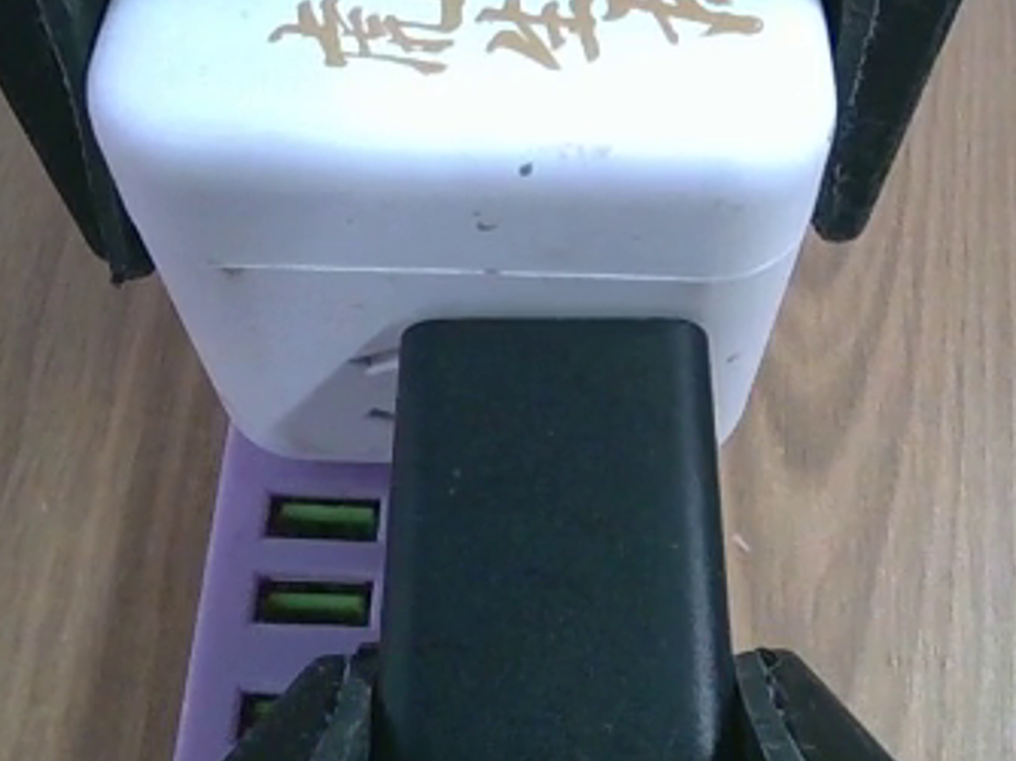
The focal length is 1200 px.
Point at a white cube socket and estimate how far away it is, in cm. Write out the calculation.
Location: (466, 38)
Endpoints: (92, 76), (831, 76)
Apparent span = 831 - 92 = 739 px
True span ≈ 5.5 cm
Depth = focal length × true span / apparent span = 1200 × 5.5 / 739 = 8.9 cm
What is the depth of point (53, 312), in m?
0.179
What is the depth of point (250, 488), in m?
0.134
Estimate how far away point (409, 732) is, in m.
0.082
